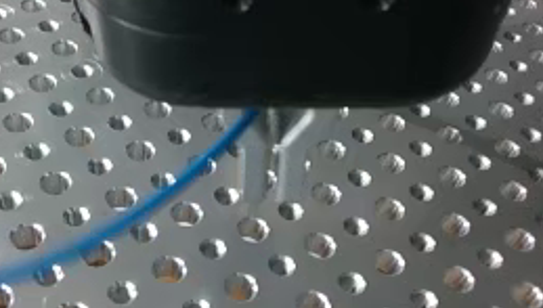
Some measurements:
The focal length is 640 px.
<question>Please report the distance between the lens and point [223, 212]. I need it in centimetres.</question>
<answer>Maybe 19.0 centimetres.</answer>
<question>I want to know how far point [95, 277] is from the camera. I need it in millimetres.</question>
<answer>I'd say 168 millimetres.</answer>
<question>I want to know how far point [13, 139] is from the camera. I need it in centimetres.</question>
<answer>The camera is 19.2 centimetres from point [13, 139].</answer>
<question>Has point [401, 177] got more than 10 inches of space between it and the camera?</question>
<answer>no</answer>
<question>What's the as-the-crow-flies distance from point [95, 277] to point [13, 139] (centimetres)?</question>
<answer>Looks like 5.6 centimetres.</answer>
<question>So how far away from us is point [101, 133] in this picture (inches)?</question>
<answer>7.9 inches or so.</answer>
